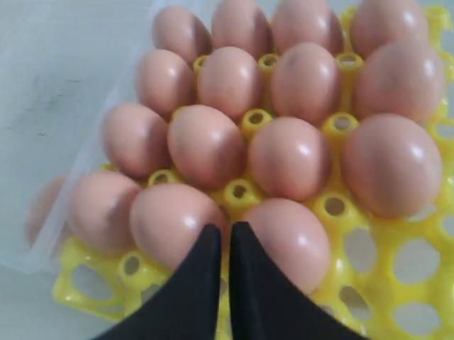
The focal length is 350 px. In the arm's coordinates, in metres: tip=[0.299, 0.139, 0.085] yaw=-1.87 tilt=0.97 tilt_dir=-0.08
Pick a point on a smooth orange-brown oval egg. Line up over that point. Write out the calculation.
Smooth orange-brown oval egg: at (207, 144)
Where the gripper would land: (269, 301)
Offset right in the picture ≈ -0.008 m
Offset up in the picture ≈ 0.044 m
Picture right, in the arm's axes = (cos(yaw), sin(yaw)) = (cos(-1.87), sin(-1.87)) = (-0.295, -0.956)
Picture up, in the arm's axes = (-sin(yaw), cos(yaw)) = (0.956, -0.295)
Move = offset right × picture right + offset up × picture up = -0.008 × (-0.295, -0.956) + 0.044 × (0.956, -0.295) = (0.044, -0.005) m
Target = tip + move = (0.299, 0.139) + (0.044, -0.005) = (0.343, 0.134) m
Length of the move = √(0.044² + (-0.005)²) = 0.044 m
Already lined up (within 0.02 m)? 0.044 ≥ 0.02, so no
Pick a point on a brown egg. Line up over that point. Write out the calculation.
Brown egg: at (391, 163)
Where the gripper would land: (269, 301)
Offset right in the picture ≈ 0.060 m
Offset up in the picture ≈ 0.027 m
Picture right, in the arm's axes = (cos(yaw), sin(yaw)) = (cos(-1.87), sin(-1.87)) = (-0.295, -0.956)
Picture up, in the arm's axes = (-sin(yaw), cos(yaw)) = (0.956, -0.295)
Move = offset right × picture right + offset up × picture up = 0.060 × (-0.295, -0.956) + 0.027 × (0.956, -0.295) = (0.008, -0.065) m
Target = tip + move = (0.299, 0.139) + (0.008, -0.065) = (0.307, 0.074) m
Length of the move = √(0.008² + (-0.065)²) = 0.065 m
Already lined up (within 0.02 m)? 0.065 ≥ 0.02, so no
